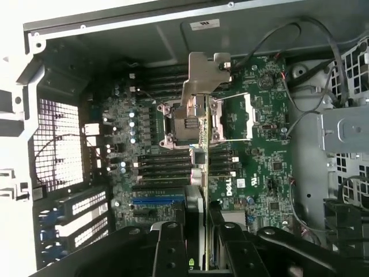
Looking through the camera, the point at (212, 104) is about 33.8 cm away.
The Euclidean distance from the point at (106, 103) to the point at (259, 106) measures 24.0 cm.
Relative to the camera, the point at (259, 106) sits at a depth of 33.4 cm.
The camera's distance to the point at (31, 9) comes out to 22.4 cm.
The vector from the point at (116, 251) to the point at (212, 104) has a length of 27.9 cm.
Relative to the camera, the point at (172, 190) sits at a depth of 35.2 cm.
